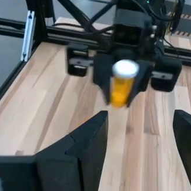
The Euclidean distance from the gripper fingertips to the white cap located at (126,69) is 0.12 m.
